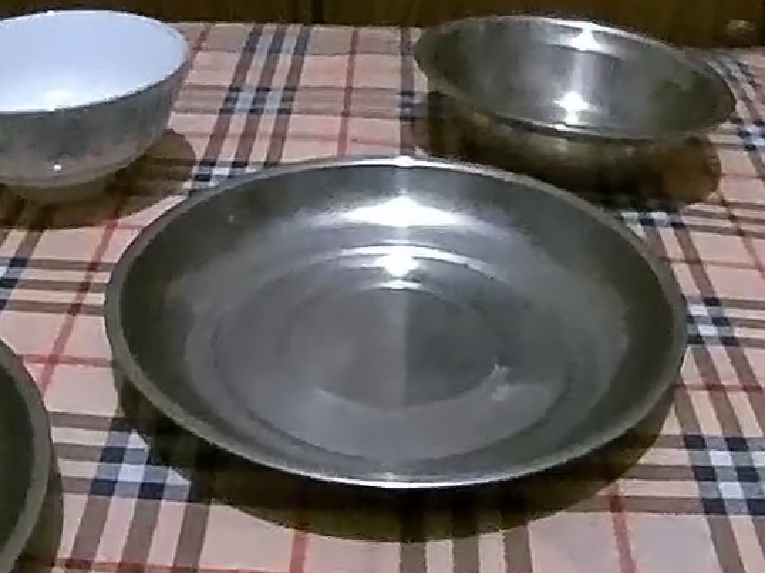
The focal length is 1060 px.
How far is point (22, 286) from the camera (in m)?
0.43
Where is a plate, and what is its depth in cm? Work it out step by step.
Pixel: (346, 323)
Edges: (108, 324), (684, 324)
Apparent size = 684 - 108 = 576 px
Actual size ≈ 20.5 cm
Distance = focal length * actual size / apparent size = 1060 * 20.5 / 576 = 37.7 cm
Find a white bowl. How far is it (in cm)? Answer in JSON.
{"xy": [93, 117], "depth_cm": 42.8}
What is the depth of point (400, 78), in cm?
61.3
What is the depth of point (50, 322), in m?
0.41
